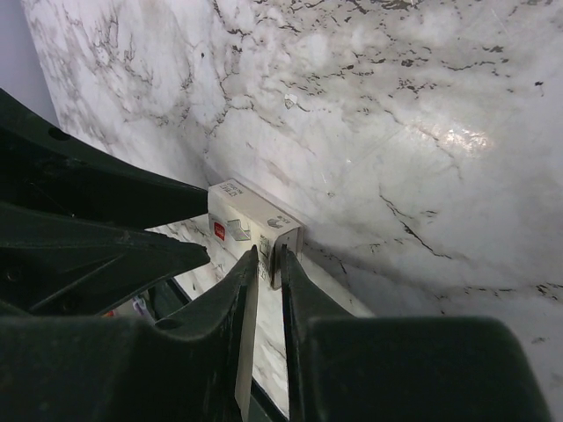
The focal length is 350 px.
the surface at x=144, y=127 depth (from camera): 10.4 in.
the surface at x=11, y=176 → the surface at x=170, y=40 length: 4.1 in.
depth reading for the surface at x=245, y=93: 6.0 in.
